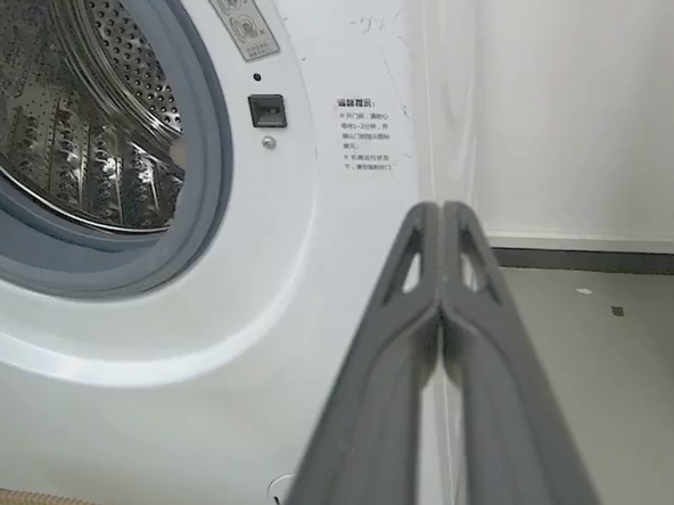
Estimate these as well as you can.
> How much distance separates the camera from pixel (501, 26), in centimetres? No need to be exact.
Around 75 cm.
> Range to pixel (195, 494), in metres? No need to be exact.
Its depth is about 0.62 m.
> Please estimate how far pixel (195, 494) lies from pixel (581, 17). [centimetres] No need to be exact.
I get 74 cm.
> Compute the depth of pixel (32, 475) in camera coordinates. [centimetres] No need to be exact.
69 cm from the camera.
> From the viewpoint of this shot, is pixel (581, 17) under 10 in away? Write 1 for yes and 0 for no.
0
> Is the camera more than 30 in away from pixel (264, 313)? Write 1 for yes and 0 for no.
0
